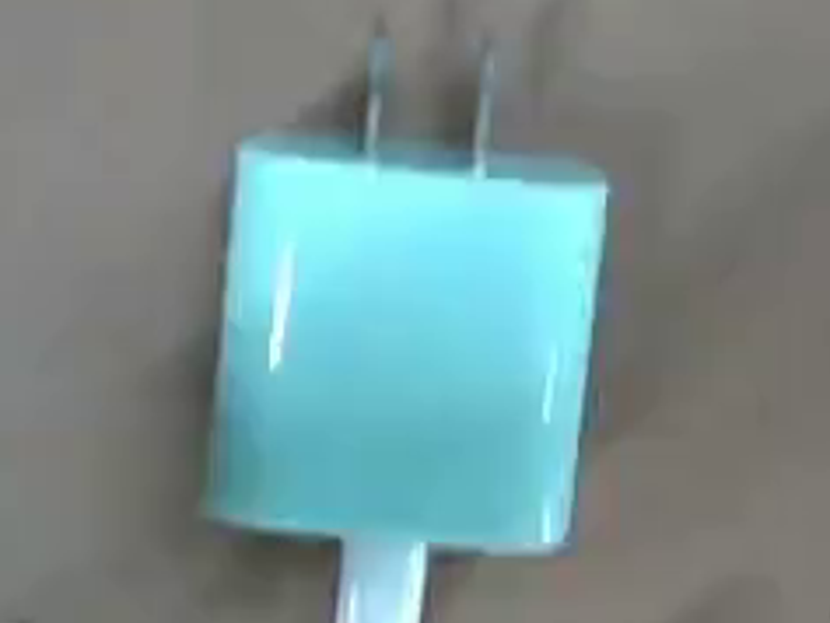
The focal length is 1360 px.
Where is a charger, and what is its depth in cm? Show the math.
Pixel: (407, 281)
Edge pixels: (209, 499), (568, 531)
Span in the image = sqrt((568 - 209)^2 + (531 - 499)^2) = 360 px
Actual span: about 4.1 cm
Distance from the camera = focal length * actual span / span in the image = 1360 * 4.1 / 360 = 15.5 cm
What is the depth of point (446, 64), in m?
0.17
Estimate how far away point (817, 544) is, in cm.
18.2
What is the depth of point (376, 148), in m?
0.16
